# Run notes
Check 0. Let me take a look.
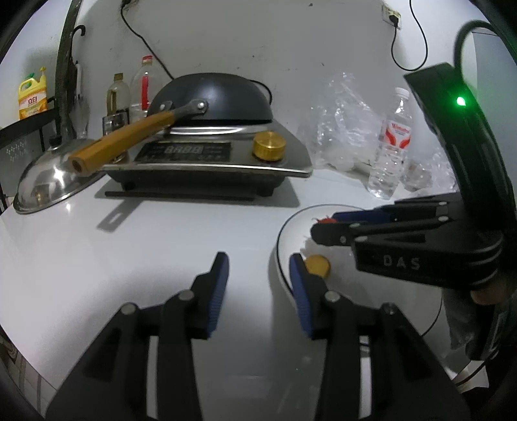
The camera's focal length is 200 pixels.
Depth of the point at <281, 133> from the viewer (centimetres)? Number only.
34.0

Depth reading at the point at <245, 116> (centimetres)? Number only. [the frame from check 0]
34.1

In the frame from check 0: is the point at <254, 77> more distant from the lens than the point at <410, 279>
yes

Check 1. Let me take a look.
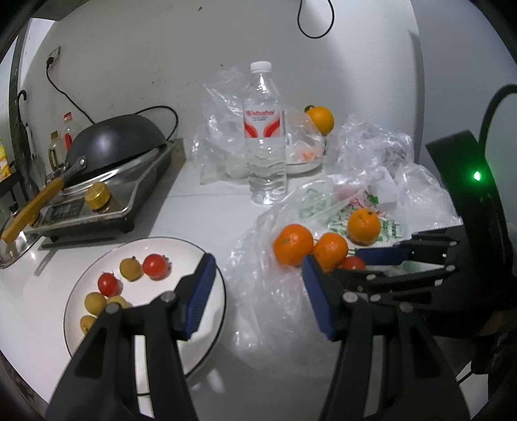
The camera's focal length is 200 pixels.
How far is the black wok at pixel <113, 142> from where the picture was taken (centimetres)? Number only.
31.7

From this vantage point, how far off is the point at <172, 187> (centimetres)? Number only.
42.1

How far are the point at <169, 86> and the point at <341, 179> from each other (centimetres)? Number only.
57.4

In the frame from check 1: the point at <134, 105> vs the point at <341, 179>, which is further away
point at <134, 105>

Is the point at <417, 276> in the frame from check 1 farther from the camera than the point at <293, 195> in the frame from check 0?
no

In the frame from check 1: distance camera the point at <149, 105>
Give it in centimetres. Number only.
51.2

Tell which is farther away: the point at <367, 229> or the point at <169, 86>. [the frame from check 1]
point at <169, 86>

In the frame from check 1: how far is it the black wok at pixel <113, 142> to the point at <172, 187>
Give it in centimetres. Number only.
17.3

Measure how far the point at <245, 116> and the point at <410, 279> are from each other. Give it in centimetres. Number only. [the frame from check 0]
35.5

